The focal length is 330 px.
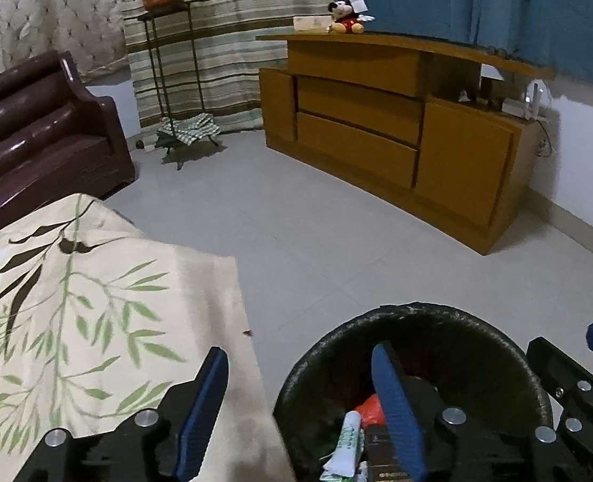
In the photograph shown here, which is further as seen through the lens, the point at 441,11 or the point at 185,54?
the point at 185,54

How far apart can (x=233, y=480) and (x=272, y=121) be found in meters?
1.775

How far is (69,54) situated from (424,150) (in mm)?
2202

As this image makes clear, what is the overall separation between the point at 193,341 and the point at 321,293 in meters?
0.839

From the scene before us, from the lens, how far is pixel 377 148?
124.7cm

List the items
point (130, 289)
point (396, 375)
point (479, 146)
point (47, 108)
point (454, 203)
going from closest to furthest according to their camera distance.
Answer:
point (396, 375) → point (130, 289) → point (479, 146) → point (454, 203) → point (47, 108)

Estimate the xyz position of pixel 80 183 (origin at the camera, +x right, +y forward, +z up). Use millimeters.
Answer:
(-1122, 1421, 329)

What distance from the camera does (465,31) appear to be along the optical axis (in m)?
1.106

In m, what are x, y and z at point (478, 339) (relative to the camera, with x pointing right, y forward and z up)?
(0.179, 0.276, -0.094)

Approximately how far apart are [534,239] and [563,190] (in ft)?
1.000

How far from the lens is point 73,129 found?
5.276 ft

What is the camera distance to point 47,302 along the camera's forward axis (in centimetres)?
19.5

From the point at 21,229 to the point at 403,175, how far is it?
1.199 metres

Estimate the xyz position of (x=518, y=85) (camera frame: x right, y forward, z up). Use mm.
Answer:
(972, 1090, 725)

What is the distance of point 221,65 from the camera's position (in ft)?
5.976

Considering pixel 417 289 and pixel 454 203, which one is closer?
pixel 417 289

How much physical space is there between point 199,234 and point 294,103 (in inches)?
30.81

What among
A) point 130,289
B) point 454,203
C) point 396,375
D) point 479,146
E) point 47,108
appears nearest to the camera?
point 396,375

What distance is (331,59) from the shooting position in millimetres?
1162

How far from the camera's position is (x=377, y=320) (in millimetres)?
307

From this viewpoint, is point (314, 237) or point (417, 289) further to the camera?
point (314, 237)

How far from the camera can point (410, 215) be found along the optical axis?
1.282 meters

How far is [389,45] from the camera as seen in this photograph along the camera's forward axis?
923 mm
